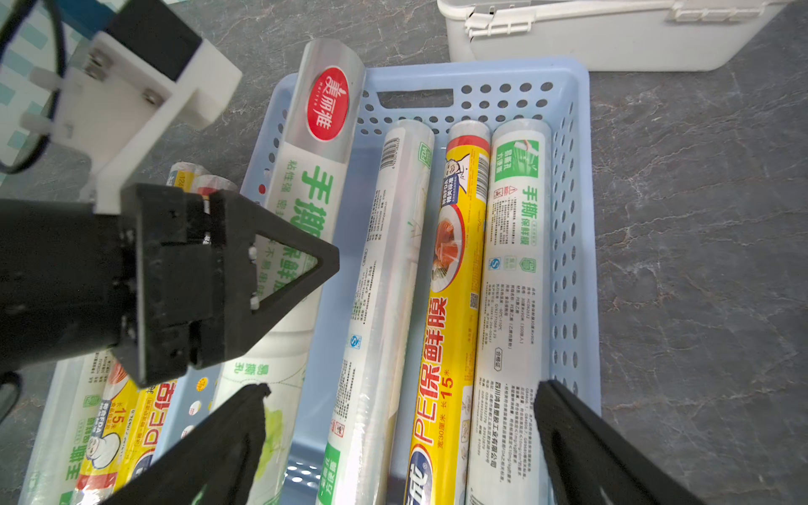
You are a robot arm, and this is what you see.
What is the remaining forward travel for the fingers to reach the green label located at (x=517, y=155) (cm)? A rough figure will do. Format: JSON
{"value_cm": 17}
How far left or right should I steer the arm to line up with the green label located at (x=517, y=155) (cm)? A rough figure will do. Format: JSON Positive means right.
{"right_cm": 9}
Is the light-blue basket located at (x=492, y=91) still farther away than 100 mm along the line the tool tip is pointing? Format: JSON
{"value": true}
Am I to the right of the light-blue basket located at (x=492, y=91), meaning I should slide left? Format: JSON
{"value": false}
